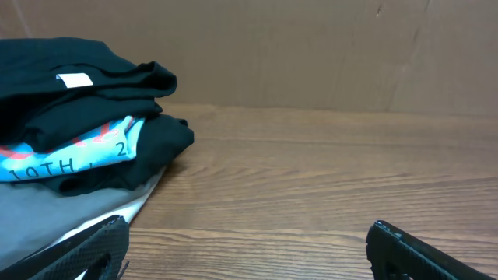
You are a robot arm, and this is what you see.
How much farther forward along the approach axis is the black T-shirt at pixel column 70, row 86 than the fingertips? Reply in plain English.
In the gripper's forward direction, the gap from the tips to the black T-shirt at pixel column 70, row 86 measures 19.4 centimeters.
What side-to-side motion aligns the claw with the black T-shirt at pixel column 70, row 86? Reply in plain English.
To be in line with the black T-shirt at pixel column 70, row 86, the fingertips should slide 19.1 centimeters left.
